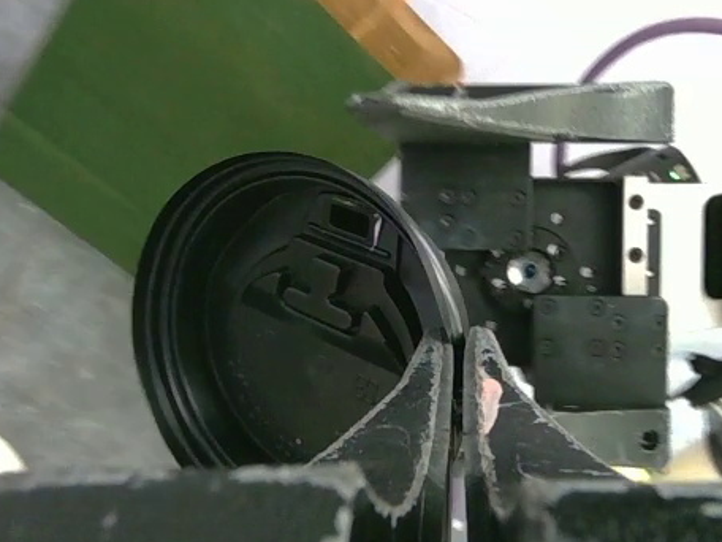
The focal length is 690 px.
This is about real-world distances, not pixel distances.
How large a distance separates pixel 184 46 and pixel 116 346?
21.4cm

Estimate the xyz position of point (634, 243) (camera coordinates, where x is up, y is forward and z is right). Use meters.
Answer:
(0.010, 0.247, 0.103)

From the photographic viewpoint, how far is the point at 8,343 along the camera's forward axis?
1.533 feet

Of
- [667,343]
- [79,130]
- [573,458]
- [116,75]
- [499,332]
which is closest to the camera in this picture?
[573,458]

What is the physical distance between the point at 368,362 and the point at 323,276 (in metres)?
0.02

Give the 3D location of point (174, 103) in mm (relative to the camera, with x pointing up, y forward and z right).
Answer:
(107, 460, -117)

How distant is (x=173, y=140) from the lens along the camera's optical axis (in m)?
0.48

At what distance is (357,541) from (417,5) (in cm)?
70.7

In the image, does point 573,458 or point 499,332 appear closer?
point 573,458

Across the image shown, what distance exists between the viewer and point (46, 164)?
1.692ft

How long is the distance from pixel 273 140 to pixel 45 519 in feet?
1.42

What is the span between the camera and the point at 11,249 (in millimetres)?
507

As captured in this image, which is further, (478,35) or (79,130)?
(478,35)

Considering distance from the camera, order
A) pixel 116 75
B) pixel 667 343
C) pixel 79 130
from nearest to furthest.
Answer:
pixel 667 343 → pixel 116 75 → pixel 79 130

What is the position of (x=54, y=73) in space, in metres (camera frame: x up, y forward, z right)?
(0.127, 0.471, -0.194)

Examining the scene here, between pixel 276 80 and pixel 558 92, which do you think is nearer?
pixel 558 92

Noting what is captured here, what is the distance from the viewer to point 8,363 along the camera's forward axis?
45.9cm

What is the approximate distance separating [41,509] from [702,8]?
696 mm

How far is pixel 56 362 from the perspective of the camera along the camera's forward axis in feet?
1.57

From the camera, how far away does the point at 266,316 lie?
0.623 feet

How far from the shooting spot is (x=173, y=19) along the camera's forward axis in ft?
1.40

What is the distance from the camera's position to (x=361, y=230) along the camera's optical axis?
0.17 meters

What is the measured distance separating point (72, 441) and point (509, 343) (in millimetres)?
314
